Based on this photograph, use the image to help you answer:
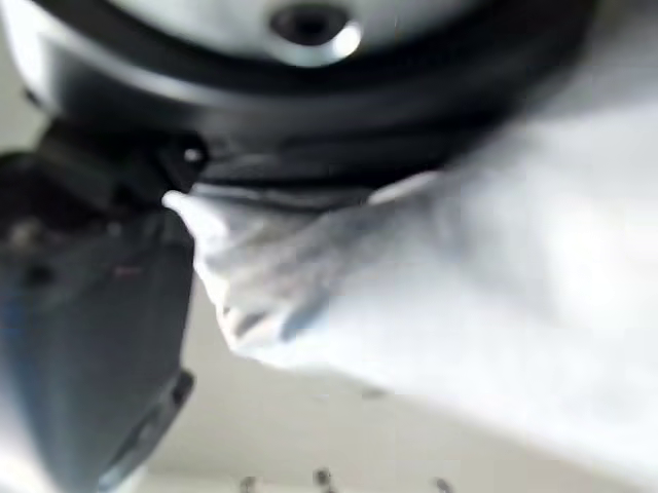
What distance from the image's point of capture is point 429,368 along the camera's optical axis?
0.08 m

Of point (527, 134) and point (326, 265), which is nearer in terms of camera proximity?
point (527, 134)

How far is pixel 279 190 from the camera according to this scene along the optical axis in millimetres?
86

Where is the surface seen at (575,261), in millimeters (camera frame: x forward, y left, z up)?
(62, -50, -1)

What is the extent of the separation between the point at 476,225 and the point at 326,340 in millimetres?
51

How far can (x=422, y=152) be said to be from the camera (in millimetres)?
72

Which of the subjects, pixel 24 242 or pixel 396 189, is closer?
pixel 24 242

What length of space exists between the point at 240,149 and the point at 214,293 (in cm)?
5.4

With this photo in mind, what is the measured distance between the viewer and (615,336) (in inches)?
2.29

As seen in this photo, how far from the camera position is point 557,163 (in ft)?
0.20

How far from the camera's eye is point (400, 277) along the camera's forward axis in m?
0.08

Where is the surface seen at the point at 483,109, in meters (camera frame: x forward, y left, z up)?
(0.062, -0.031, 0.030)

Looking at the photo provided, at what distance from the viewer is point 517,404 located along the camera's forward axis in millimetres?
74

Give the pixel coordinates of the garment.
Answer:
[463, 287]

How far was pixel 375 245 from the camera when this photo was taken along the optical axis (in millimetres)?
84

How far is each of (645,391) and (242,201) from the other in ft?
0.35

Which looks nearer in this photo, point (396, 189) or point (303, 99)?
point (303, 99)

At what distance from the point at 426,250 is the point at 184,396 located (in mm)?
72
